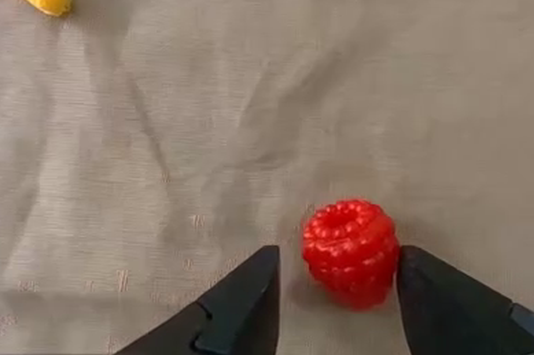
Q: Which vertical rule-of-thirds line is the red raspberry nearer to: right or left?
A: right
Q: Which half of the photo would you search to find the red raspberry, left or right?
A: right
